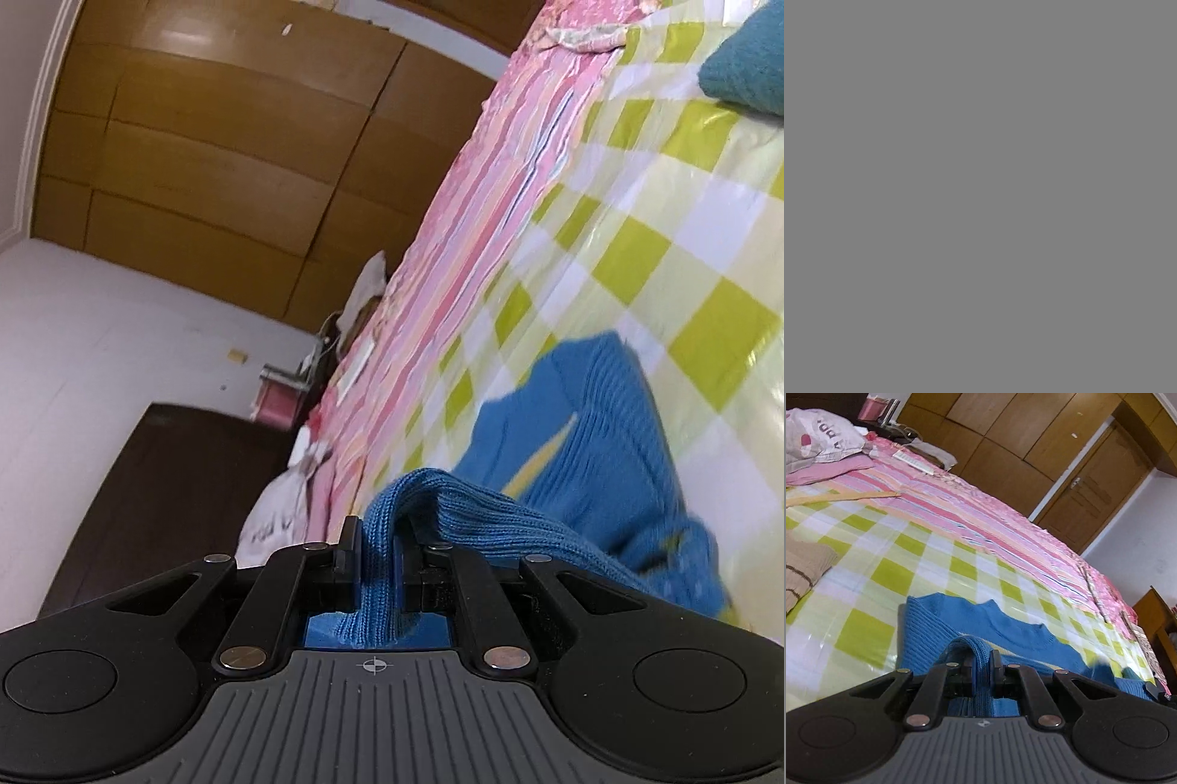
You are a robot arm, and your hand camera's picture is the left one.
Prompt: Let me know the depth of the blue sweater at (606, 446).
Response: approx. 20.8 cm

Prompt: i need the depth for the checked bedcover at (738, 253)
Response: approx. 17.8 cm

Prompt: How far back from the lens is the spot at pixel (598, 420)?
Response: approx. 21.9 cm

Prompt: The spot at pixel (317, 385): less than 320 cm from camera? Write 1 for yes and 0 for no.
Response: 1

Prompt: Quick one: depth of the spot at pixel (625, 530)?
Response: approx. 17.9 cm

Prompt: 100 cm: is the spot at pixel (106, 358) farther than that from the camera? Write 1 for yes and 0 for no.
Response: 1

